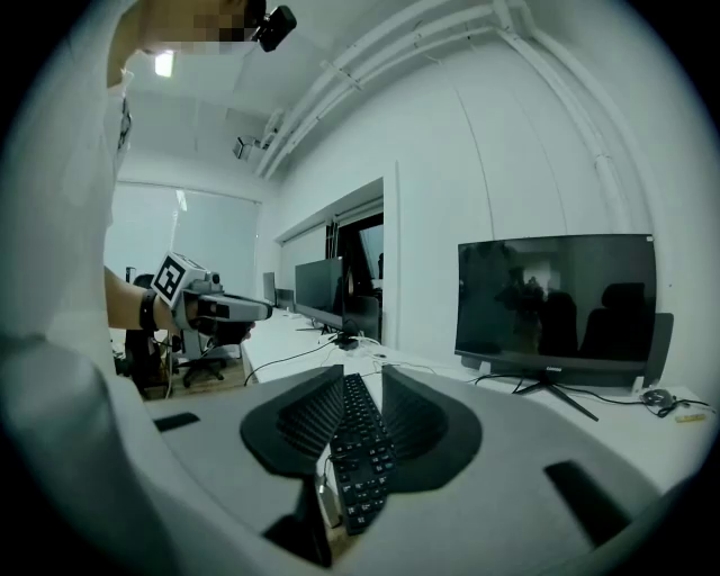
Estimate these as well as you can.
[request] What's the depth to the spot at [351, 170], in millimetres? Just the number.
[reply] 1196
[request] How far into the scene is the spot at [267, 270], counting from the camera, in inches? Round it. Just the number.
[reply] 95
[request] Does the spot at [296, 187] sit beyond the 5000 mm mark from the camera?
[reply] no
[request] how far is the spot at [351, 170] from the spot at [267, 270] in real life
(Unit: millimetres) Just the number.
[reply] 1964
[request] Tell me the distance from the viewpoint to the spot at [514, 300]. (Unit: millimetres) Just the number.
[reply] 380
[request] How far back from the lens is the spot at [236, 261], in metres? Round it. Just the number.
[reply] 2.13
